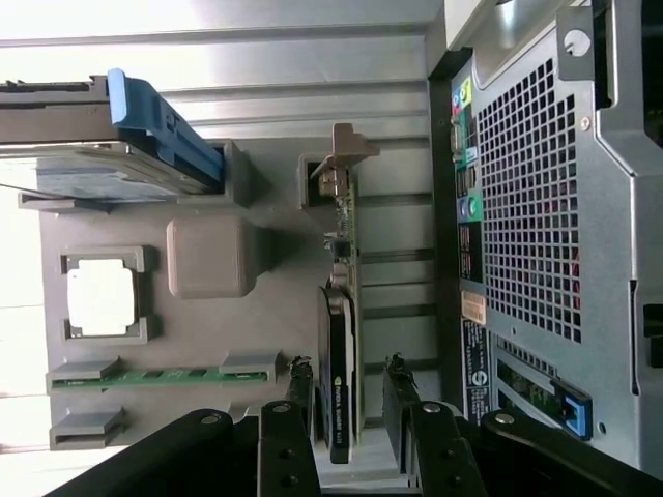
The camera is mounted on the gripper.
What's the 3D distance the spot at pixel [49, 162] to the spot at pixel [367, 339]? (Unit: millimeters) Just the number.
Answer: 215
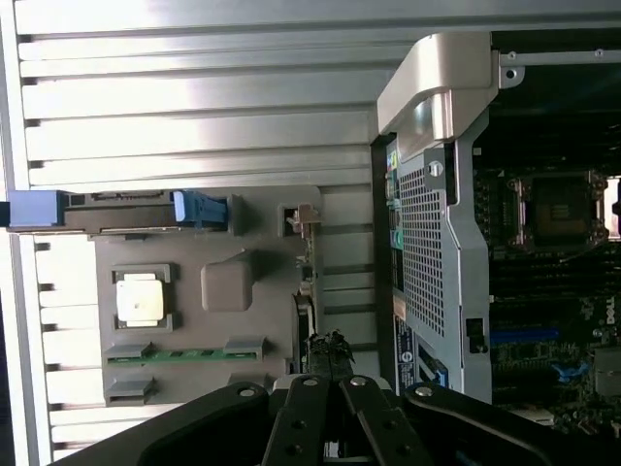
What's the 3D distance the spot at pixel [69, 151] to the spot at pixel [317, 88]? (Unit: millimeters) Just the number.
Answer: 249
